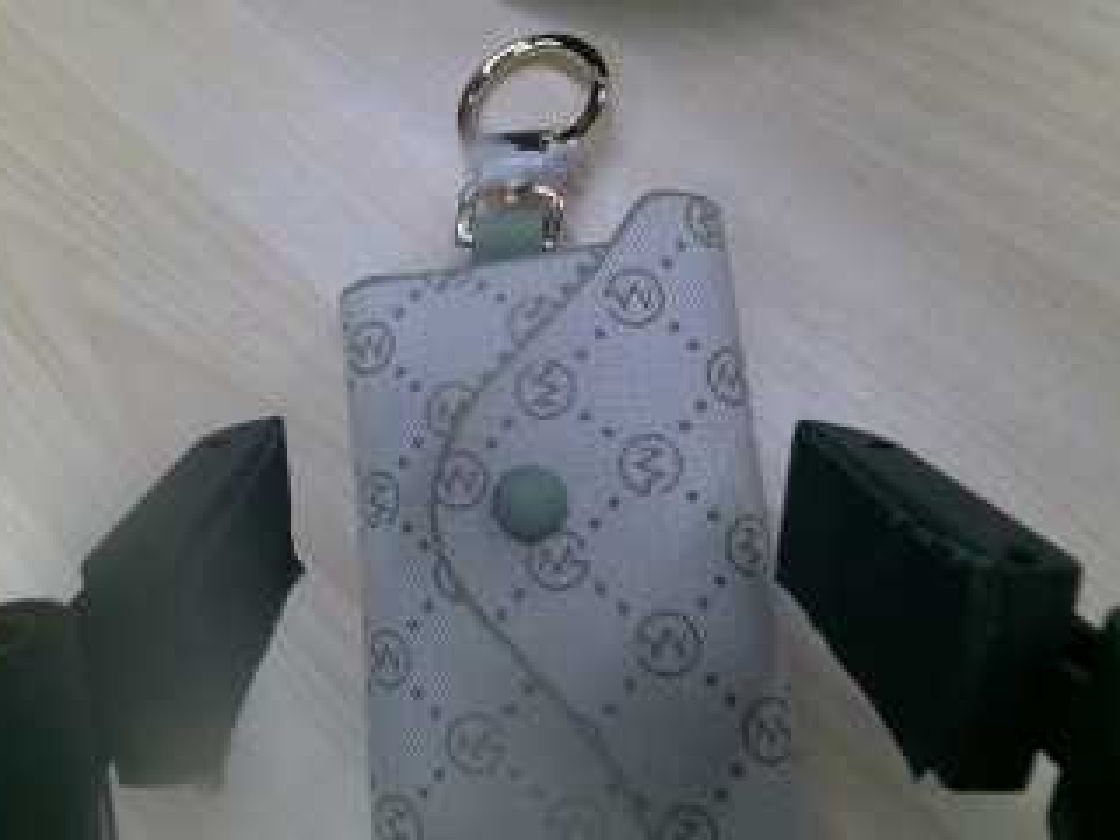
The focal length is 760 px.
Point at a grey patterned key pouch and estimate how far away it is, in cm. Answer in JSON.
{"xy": [579, 701], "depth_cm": 10.2}
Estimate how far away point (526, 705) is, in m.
0.11
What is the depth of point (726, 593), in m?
0.10
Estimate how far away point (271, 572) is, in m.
0.09
